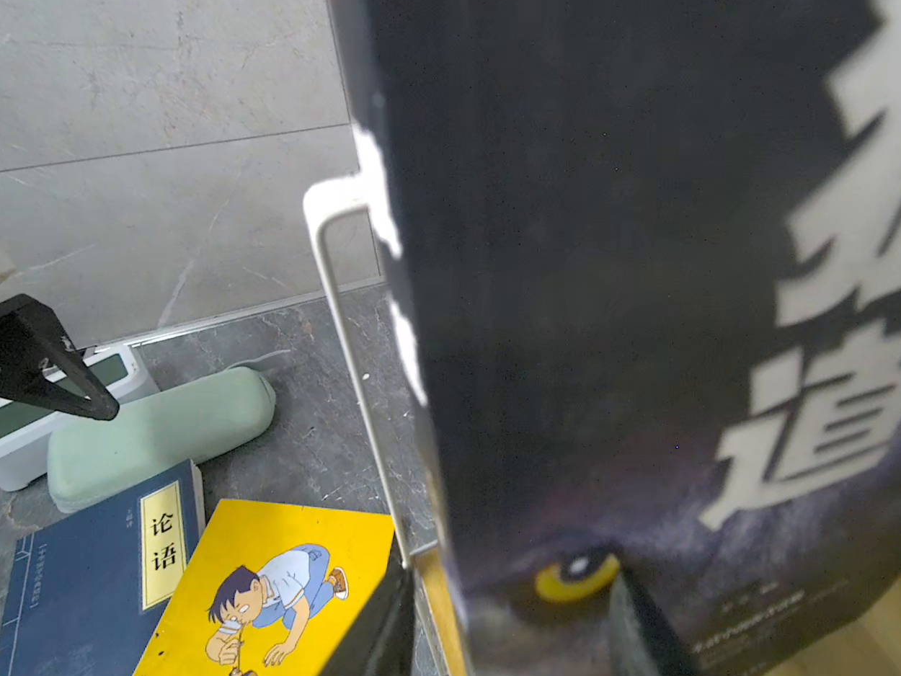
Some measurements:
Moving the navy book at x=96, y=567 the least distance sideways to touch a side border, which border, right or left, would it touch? left
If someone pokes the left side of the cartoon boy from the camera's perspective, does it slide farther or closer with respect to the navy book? farther
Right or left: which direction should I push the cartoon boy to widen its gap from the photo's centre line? left
